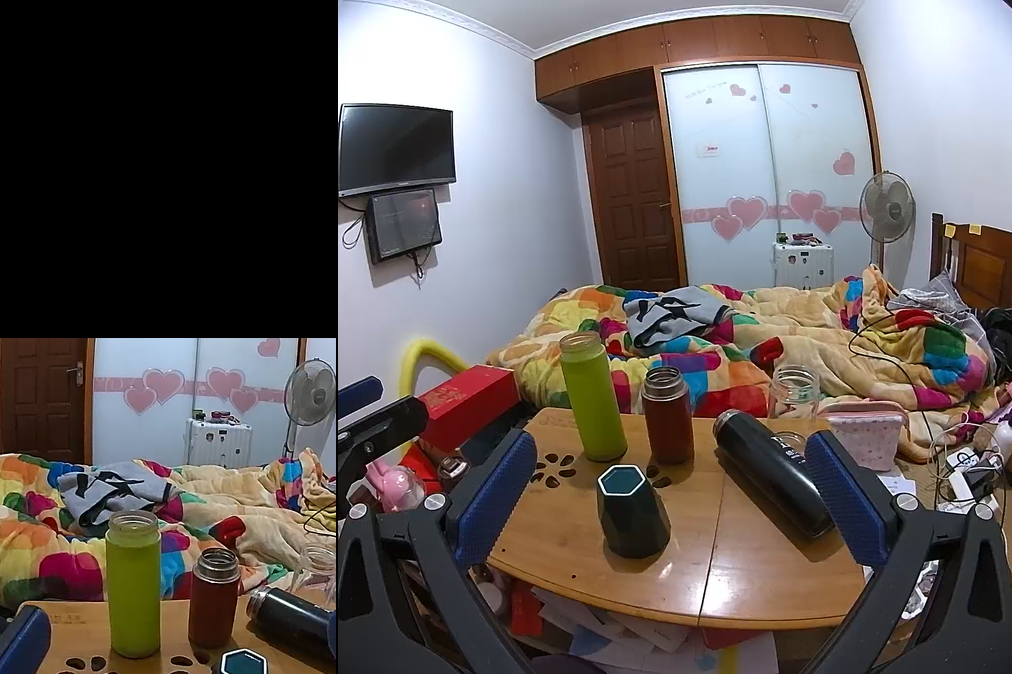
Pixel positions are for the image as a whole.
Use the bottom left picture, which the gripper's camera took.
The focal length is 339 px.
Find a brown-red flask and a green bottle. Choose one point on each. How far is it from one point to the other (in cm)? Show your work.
Brown-red flask: pixel (213, 599), depth ≈ 39.7 cm
Green bottle: pixel (133, 591), depth ≈ 36.3 cm
Offset across the image ≈ 9.2 cm
Depth offset = 39.7 - 36.3 = 3.4 cm
Straight-line distance = √(offset across the image² + depth offset²) = √(9.2² + 3.4²) = 9.8 cm
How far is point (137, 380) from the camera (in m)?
2.170
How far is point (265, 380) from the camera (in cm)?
230.5
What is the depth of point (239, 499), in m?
1.177
